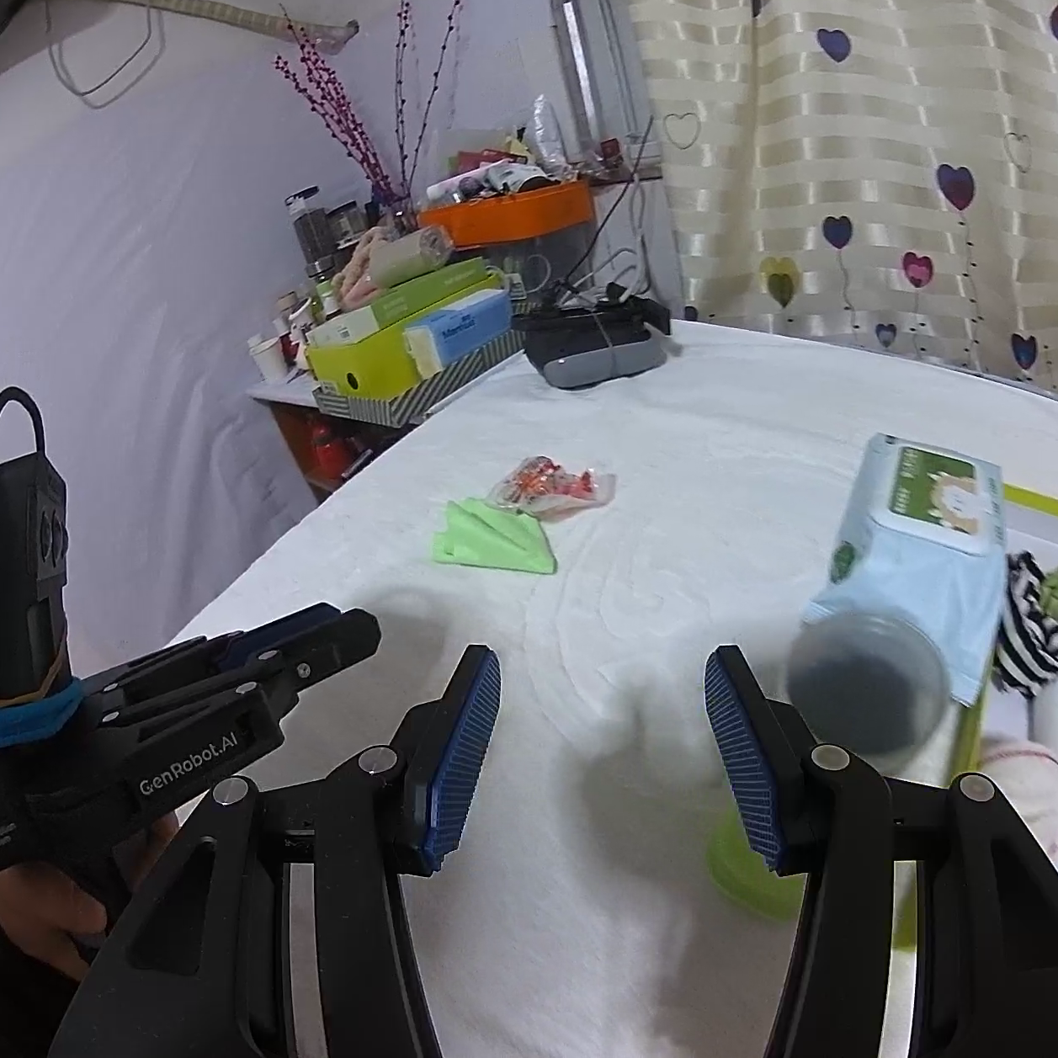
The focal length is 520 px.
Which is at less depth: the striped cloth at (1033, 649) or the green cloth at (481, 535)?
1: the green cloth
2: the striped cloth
2: the striped cloth

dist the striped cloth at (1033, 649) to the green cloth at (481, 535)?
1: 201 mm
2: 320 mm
2: 320 mm

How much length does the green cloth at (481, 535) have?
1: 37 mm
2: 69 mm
2: 69 mm

